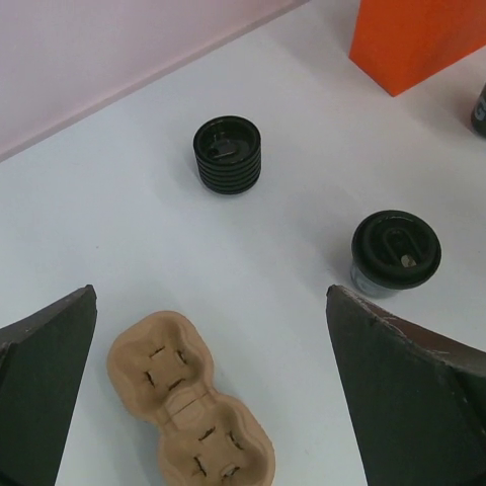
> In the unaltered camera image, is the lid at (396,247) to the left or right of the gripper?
right
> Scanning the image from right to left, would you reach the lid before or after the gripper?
before
